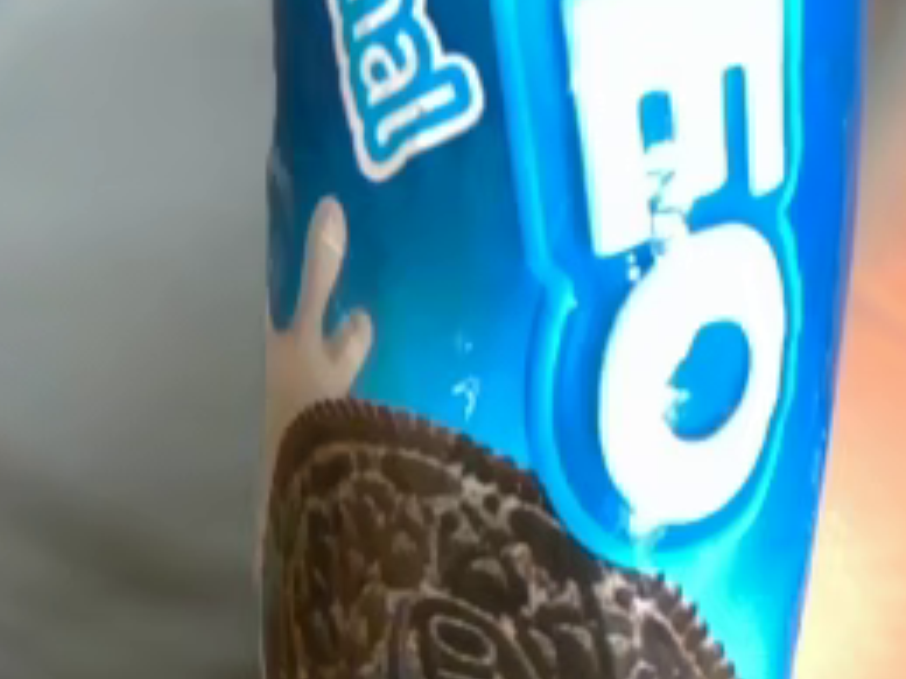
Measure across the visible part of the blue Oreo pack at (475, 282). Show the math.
Physical span ≈ 4.0 cm
Endpoints: (272, 278), (845, 291)
Span in the image = √((845 − 272)² + (291 − 278)²) = 573 px
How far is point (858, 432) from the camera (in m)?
0.48
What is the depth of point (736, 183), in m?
0.07
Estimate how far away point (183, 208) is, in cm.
41.5
